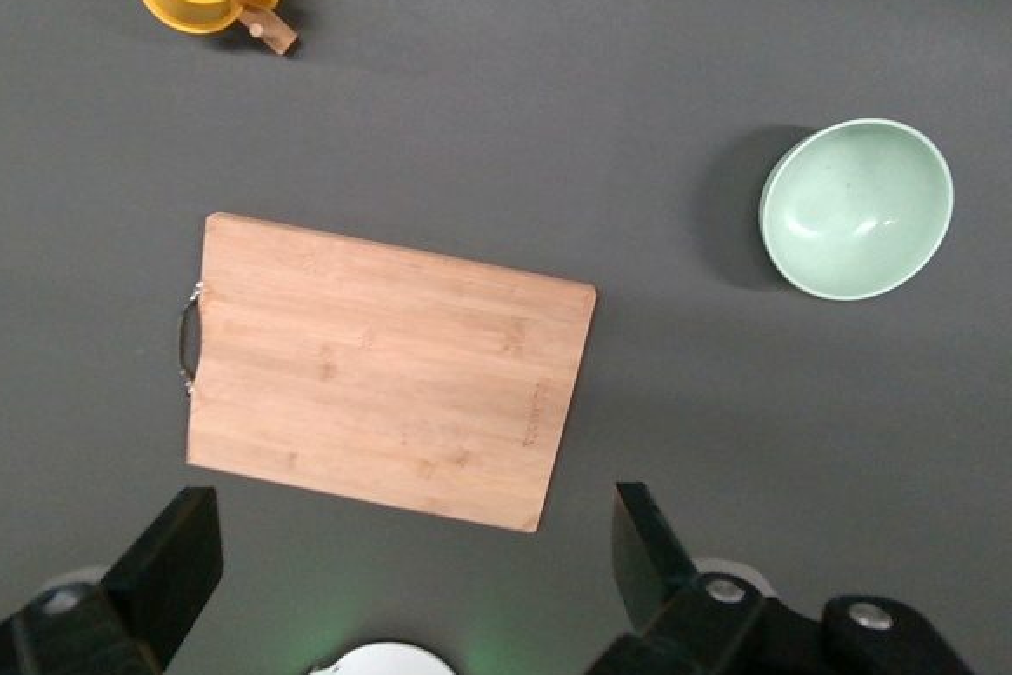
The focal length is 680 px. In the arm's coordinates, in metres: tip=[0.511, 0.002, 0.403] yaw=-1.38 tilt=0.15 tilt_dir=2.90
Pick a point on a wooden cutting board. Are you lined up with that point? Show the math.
Wooden cutting board: at (372, 371)
Spot straight below the gripper: (480, 236)
Error right in the image ≈ -0.095 m
Error up in the image ≈ -0.117 m
Image right, in the arm's axes = (cos(yaw), sin(yaw)) = (cos(-1.38), sin(-1.38)) = (0.190, -0.982)
Image up, in the arm's axes = (-sin(yaw), cos(yaw)) = (0.982, 0.190)
Move = error right * image right + error up * image up = -0.095 * (0.190, -0.982) + (-0.117) * (0.982, 0.190) = (-0.133, 0.071) m
New position = tip + move = (0.511, 0.002) + (-0.133, 0.071) = (0.378, 0.073) m
Distance to move = sqrt((-0.133)^2 + 0.071^2) = 0.151 m
Lined up (within 0.02 m)? 0.151 >= 0.02, so no
